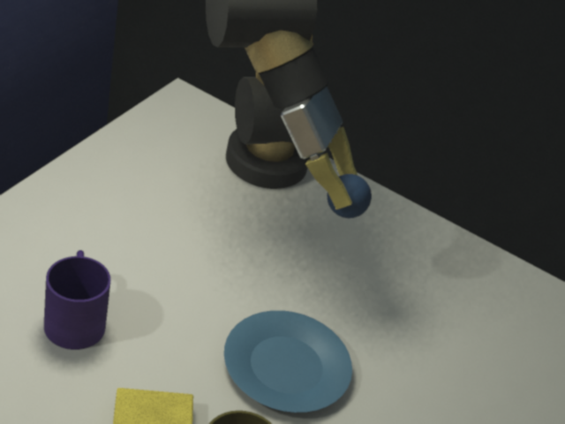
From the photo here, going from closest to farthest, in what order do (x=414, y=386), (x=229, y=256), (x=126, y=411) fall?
(x=126, y=411)
(x=414, y=386)
(x=229, y=256)

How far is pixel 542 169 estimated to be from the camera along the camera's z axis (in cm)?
295.8

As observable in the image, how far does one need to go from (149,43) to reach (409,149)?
0.869 metres

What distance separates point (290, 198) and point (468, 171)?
1.465m

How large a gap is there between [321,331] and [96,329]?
294mm

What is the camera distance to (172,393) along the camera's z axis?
1.162 m

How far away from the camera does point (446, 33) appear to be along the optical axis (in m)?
3.474

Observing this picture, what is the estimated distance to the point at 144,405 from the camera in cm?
114.1

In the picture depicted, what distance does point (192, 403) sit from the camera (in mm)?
1159

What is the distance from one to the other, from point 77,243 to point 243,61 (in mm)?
1816

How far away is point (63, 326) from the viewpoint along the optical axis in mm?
1188

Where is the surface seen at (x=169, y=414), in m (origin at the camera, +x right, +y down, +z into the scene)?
(-0.130, 0.234, 1.138)

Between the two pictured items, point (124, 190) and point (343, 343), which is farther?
point (124, 190)

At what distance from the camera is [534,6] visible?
376.3cm

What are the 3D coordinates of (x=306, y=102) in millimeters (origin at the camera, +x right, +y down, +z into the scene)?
(29, -130, 1174)

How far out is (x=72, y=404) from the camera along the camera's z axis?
115.5 cm

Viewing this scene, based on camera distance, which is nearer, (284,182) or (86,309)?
(86,309)
